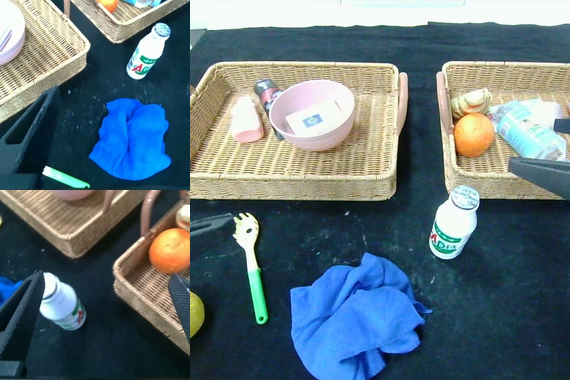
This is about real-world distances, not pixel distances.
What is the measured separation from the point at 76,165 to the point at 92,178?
0.038m

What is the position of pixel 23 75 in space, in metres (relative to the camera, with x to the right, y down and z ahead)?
(-0.148, -0.040, 0.371)

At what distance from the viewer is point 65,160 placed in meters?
0.319

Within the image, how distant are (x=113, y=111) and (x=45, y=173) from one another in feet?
0.544

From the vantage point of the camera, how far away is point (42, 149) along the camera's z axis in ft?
0.293

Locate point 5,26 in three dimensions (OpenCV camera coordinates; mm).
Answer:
(-181, -139, 361)

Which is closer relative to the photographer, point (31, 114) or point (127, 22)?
point (31, 114)

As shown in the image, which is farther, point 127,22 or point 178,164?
point 127,22

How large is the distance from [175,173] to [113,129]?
0.164m

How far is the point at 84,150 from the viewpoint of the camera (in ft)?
1.082

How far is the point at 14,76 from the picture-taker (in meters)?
0.367

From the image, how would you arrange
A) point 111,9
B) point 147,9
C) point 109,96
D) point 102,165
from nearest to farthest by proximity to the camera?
point 102,165
point 109,96
point 111,9
point 147,9

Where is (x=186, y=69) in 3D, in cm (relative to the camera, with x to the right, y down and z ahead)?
(25.0, -6.9, 44.7)

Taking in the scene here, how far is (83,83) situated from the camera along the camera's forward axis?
0.390 metres

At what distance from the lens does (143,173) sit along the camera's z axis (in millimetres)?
296

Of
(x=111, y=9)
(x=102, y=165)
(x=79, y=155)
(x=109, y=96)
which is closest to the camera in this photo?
(x=102, y=165)

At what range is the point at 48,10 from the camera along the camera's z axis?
1.305 feet

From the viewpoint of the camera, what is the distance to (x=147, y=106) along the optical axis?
334 millimetres

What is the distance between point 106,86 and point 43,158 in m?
0.314

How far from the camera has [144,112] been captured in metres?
0.326

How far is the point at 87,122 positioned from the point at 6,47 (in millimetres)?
223

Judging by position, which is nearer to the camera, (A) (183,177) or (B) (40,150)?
(B) (40,150)

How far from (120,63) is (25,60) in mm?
220
